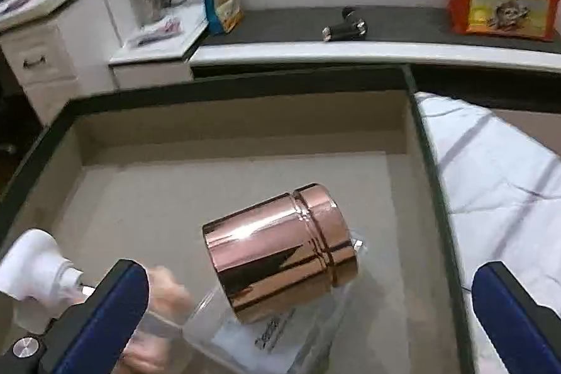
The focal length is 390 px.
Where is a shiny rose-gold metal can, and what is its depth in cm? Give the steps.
Position in the image: (278, 253)
Edges: (218, 278), (347, 227)
Size in pixels = sqrt((347 - 218)^2 + (278 - 227)^2) = 139 px
Actual size ≈ 5.2 cm
Distance = focal length * actual size / size in pixels = 390 * 5.2 / 139 = 14.6 cm
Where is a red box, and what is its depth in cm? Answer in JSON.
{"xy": [480, 9], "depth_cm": 98.9}
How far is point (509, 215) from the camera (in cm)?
22.1
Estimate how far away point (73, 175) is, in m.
0.286
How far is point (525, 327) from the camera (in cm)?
7.3
